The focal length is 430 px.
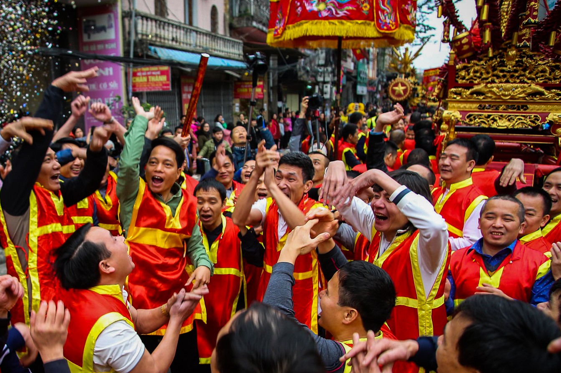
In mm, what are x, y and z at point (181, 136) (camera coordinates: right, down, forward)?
(-929, -470, 3938)

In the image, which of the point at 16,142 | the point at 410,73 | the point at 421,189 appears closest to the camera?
the point at 421,189

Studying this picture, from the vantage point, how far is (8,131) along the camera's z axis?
7.20 ft

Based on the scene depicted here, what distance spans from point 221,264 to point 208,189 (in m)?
0.58

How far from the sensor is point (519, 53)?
4652mm

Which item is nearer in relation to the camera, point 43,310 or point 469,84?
point 43,310

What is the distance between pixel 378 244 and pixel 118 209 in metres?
2.23

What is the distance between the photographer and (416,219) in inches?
80.8

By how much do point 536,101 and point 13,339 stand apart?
4.86m

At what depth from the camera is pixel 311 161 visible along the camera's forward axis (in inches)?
116

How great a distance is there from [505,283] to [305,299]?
1.13 meters

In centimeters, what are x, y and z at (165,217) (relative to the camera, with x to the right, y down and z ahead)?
(-78, 21, 278)

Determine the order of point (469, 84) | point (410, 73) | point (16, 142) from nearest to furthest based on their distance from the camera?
point (16, 142), point (469, 84), point (410, 73)

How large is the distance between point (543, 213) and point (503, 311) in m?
2.10

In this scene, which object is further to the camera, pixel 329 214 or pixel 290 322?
pixel 329 214

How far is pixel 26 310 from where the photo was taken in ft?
8.81

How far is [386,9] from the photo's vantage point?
4.90 meters

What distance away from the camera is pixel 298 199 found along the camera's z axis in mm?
2911

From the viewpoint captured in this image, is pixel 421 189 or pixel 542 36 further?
pixel 542 36

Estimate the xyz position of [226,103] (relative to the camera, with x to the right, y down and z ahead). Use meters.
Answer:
(-2.44, -3.63, 18.79)

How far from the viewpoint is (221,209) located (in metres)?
3.26

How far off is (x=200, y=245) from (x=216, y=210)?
337 millimetres

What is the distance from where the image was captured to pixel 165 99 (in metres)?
14.4
